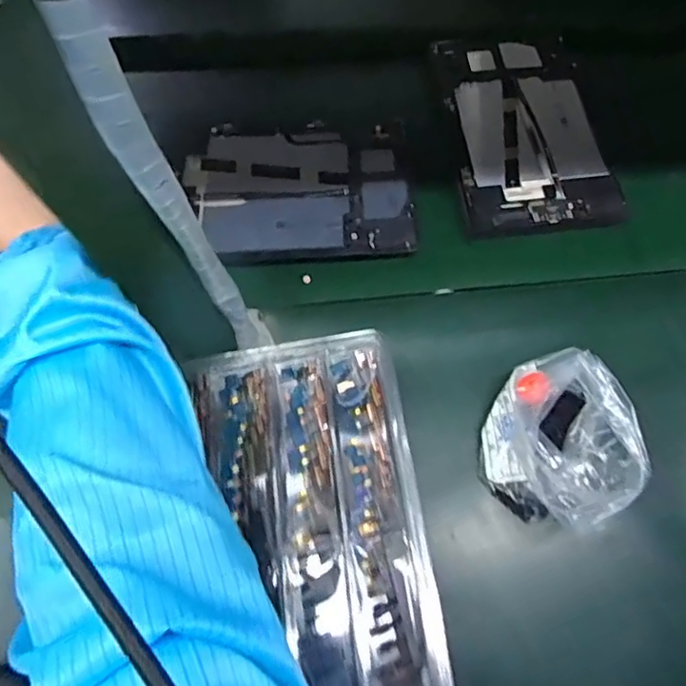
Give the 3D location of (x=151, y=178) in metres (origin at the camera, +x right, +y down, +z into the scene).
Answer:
(-0.087, -0.078, 0.270)

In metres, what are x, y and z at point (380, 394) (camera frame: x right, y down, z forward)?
(0.030, 0.033, 0.456)

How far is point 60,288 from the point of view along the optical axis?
0.315m

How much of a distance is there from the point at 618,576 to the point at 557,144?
1.231ft

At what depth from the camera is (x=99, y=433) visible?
0.993 feet

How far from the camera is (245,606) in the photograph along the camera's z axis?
278 mm

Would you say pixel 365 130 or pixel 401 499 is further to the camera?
pixel 365 130

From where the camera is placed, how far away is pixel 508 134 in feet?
1.805

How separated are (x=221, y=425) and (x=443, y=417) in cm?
19.6

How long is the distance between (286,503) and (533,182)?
349 mm

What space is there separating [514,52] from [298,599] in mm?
544

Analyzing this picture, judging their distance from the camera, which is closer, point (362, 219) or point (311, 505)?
point (311, 505)

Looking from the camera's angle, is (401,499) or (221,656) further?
(401,499)

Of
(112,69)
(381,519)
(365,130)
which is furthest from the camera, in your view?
(365,130)

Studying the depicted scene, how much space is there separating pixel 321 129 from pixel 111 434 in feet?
1.199

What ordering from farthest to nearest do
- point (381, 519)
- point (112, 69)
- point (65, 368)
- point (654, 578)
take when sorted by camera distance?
point (654, 578)
point (381, 519)
point (65, 368)
point (112, 69)

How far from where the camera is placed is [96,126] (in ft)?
0.753

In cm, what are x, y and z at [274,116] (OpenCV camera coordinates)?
(-6.8, -22.9, 56.4)

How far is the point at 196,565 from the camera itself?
284mm

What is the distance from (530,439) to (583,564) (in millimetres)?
137

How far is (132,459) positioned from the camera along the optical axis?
1.005 ft

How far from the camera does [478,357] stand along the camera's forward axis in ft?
1.751

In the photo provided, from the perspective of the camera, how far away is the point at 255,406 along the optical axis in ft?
1.501
